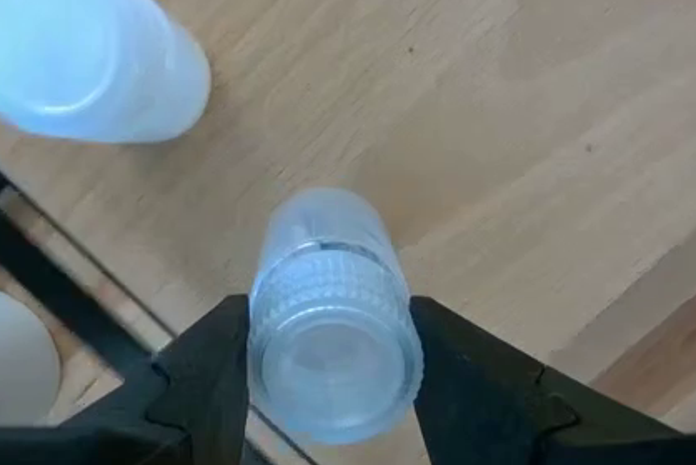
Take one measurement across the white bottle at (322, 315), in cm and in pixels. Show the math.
True span ≈ 2.9 cm
Edge pixels: (250, 315), (410, 315)
Span in the image = 410 - 250 = 160 px
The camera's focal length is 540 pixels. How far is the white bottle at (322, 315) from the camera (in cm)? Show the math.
Depth = focal length × true span / span in the image = 540 × 2.9 / 160 = 9.8 cm
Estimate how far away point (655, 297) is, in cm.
29.4
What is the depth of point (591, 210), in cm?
14.6
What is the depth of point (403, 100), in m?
0.145
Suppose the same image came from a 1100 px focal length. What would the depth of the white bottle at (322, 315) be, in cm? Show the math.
Depth = focal length × true span / span in the image = 1100 × 2.9 / 160 = 19.9 cm
